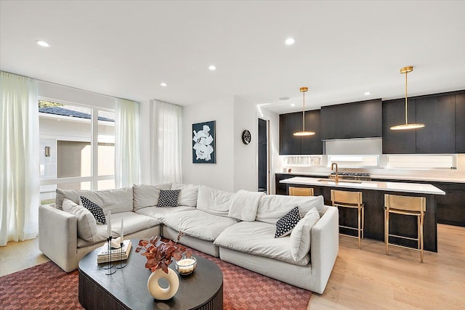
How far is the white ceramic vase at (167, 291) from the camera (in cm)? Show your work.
Edges: (160, 268), (160, 300)
Actual span ≈ 22.5 cm
Span in pixels = 300 − 268 = 32 px
Focal length ≈ 220 px
Distance = focal length × actual span ÷ span in pixels = 220 × 22.5 ÷ 32 = 154.7 cm
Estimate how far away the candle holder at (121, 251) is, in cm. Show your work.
Edges: (122, 237), (118, 268)
Actual span ≈ 30.2 cm
Span in pixels = √((122 − 118)² + (268 − 237)²) = 31 px
Distance = focal length × actual span ÷ span in pixels = 220 × 30.2 ÷ 31 = 214.3 cm
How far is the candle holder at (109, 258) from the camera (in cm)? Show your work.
Edges: (108, 237), (110, 275)
Actual span ≈ 35.9 cm
Span in pixels = √((110 − 108)² + (275 − 237)²) = 38 px
Distance = focal length × actual span ÷ span in pixels = 220 × 35.9 ÷ 38 = 207.8 cm
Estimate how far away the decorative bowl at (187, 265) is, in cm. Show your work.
Edges: (175, 265), (196, 265)
Actual span ≈ 18.3 cm
Span in pixels = 196 − 175 = 21 px
Distance = focal length × actual span ÷ span in pixels = 220 × 18.3 ÷ 21 = 191.7 cm
